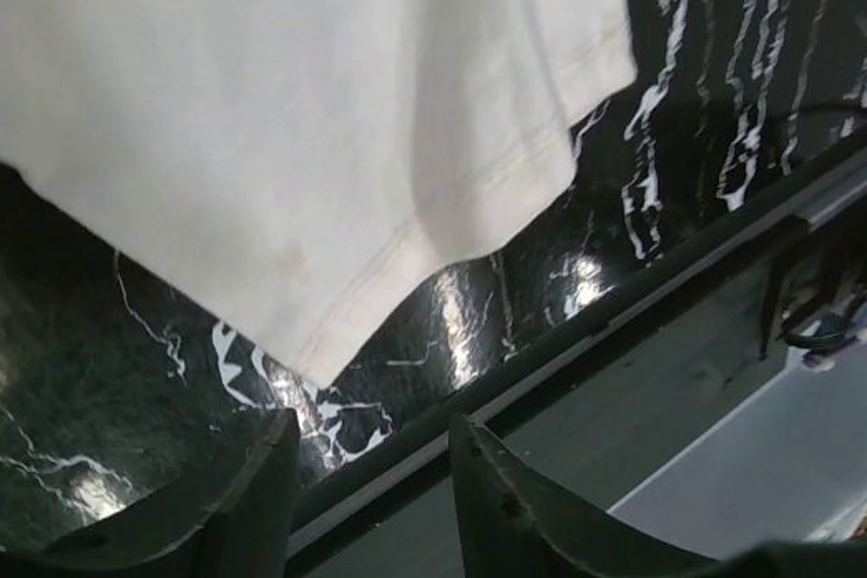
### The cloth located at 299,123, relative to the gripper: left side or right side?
left

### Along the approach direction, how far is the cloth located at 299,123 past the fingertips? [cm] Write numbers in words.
seven centimetres

